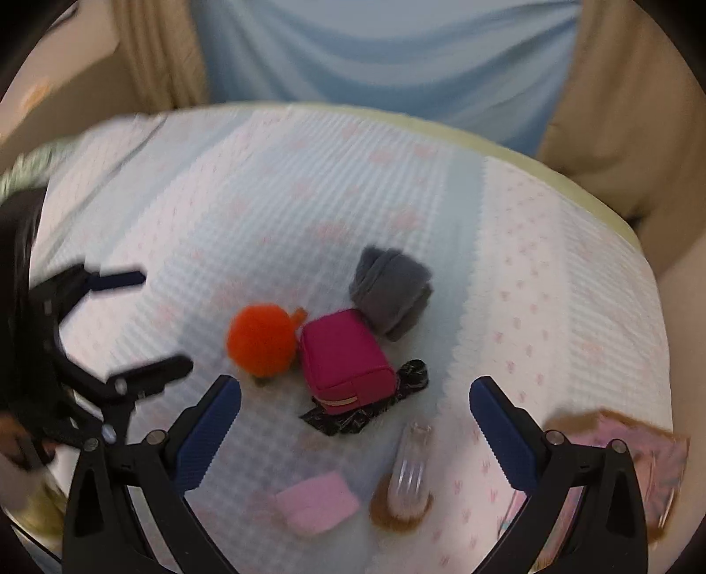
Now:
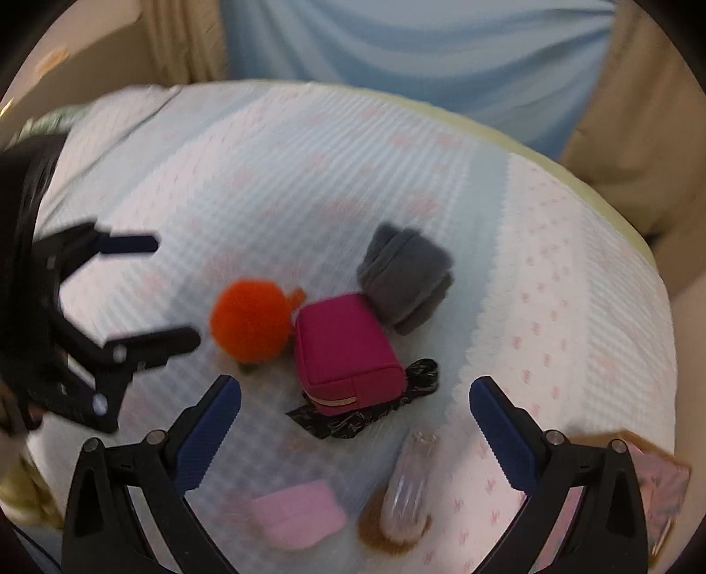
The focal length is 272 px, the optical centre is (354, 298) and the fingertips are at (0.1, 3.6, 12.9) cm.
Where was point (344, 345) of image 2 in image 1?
[342, 354]
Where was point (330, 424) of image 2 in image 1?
[338, 422]
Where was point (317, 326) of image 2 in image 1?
[319, 339]
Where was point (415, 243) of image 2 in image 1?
[396, 263]
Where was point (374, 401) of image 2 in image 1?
[372, 398]
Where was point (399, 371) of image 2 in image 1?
[390, 372]
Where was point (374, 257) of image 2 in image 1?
[362, 277]
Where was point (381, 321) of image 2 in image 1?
[374, 331]
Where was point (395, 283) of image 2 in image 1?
[381, 298]
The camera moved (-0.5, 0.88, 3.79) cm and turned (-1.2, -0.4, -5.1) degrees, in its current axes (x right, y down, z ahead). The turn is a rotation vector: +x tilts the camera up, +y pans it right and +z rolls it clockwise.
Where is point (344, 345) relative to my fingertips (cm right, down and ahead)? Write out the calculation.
In image 1: (342, 354)
Lens distortion: small
Corrected for the turn = (342, 354) rotated by (1.2, 0.4, 5.1) degrees = (339, 347)
Shift in x = 339 - 344 = -5 px, too small to triangulate
Depth by eye ≈ 19.6 cm
Right of the camera = (x - centre x) · depth / focal length = (344 - 354) · 19.6 / 272 = -0.7 cm
Down from the camera = (y - centre y) · depth / focal length = (345 - 298) · 19.6 / 272 = 3.4 cm
Offset = (right, down, depth) - fingertips = (-0.7, 3.4, 19.6) - (0.1, 3.6, 12.9) = (-0.8, -0.2, 6.7) cm
If I closed now, would that point be between the fingertips? no
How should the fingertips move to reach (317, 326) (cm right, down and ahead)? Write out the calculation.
In image 1: (319, 339)
Lens distortion: small
Corrected for the turn = (319, 339) rotated by (1.2, 0.4, 5.1) degrees = (318, 330)
Shift in y = 330 - 326 = 4 px, too small to triangulate
Depth by eye ≈ 20.9 cm
Right of the camera = (x - centre x) · depth / focal length = (317 - 354) · 20.9 / 272 = -2.8 cm
Down from the camera = (y - centre y) · depth / focal length = (326 - 298) · 20.9 / 272 = 2.2 cm
Offset = (right, down, depth) - fingertips = (-2.8, 2.2, 20.9) - (0.1, 3.6, 12.9) = (-2.9, -1.4, 8.0) cm
If I closed now, would that point be between the fingertips? no
